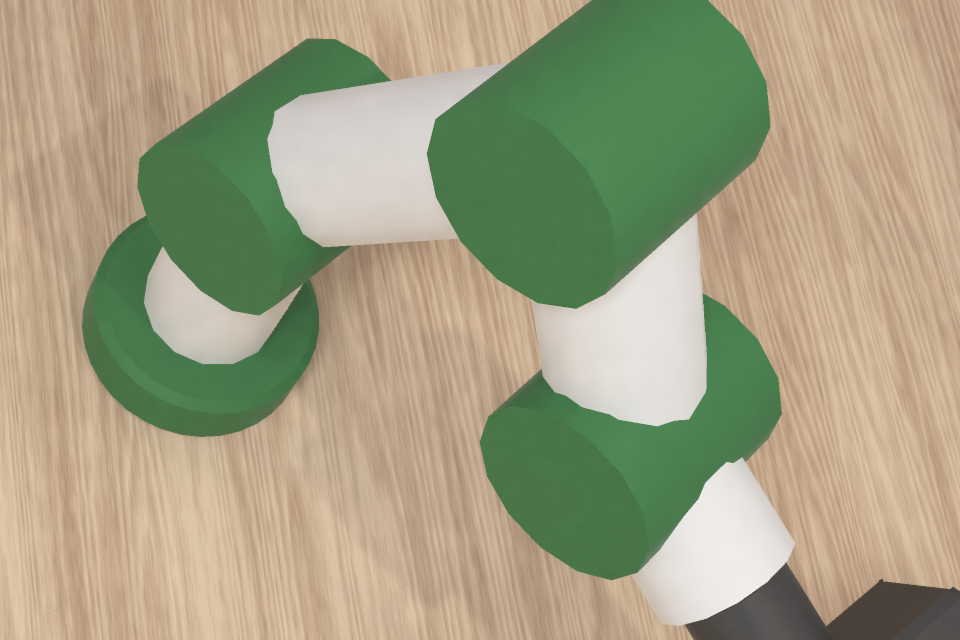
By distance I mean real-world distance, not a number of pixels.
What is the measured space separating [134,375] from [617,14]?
326 millimetres

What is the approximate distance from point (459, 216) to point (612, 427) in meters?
0.101

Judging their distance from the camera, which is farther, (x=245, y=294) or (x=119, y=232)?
(x=119, y=232)

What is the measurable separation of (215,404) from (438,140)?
0.274m

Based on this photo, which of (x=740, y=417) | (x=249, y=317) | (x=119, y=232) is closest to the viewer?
(x=740, y=417)

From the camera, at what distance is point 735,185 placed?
1.126m

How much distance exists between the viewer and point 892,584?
2.804 ft

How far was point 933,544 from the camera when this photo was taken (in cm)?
107.2

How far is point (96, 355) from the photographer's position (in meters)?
0.936

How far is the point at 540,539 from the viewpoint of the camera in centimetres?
80.5

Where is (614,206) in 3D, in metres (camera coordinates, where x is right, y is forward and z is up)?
(0.042, 0.654, 0.035)

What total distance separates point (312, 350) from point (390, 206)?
215 millimetres

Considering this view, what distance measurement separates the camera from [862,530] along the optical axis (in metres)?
1.060

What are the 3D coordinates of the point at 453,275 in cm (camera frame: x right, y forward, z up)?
(-1.3, 103.9, 2.2)

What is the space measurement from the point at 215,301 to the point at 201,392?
0.059 meters

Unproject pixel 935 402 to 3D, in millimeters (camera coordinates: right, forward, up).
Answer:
(239, 1111, -43)

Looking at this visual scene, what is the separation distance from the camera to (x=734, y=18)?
1.177 meters

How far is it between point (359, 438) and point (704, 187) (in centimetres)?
33.3

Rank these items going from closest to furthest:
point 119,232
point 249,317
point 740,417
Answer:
point 740,417 < point 249,317 < point 119,232

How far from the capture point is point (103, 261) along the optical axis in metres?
0.938

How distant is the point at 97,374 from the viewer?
3.094ft

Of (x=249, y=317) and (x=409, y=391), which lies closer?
(x=249, y=317)

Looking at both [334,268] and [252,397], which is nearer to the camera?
[252,397]
